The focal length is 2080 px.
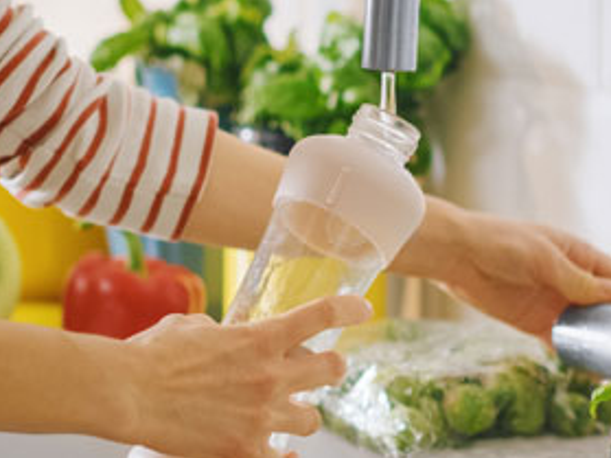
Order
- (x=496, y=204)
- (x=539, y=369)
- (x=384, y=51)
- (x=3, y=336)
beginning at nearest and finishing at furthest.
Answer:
(x=3, y=336), (x=384, y=51), (x=539, y=369), (x=496, y=204)

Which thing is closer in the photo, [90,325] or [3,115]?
[3,115]

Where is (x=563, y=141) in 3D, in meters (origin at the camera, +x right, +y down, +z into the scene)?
(0.19, -0.07, 1.55)

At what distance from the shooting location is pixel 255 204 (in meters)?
1.30

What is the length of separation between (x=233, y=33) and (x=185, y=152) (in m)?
0.51

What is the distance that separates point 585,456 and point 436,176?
426 mm

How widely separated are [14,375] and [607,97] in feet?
2.27

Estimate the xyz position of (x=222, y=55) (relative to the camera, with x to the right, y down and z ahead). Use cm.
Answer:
(-7, -15, 178)

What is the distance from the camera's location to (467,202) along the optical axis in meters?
1.67

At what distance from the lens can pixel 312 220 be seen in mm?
1114

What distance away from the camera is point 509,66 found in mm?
1598

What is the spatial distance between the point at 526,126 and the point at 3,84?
497 mm

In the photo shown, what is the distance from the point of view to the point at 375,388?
1.37m

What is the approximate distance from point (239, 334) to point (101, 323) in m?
0.71

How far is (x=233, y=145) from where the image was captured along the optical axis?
131 centimetres

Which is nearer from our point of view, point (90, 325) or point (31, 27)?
point (31, 27)

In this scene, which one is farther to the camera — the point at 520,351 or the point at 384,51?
the point at 520,351

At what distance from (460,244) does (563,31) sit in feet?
0.77

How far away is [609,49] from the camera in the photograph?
1488 millimetres

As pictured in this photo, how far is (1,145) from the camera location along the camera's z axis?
1.25 m

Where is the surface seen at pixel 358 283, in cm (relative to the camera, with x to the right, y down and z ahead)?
(3, 3, 115)

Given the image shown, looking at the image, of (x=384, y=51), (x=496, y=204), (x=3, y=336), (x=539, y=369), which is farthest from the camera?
(x=496, y=204)

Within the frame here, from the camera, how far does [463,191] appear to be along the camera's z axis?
1669mm
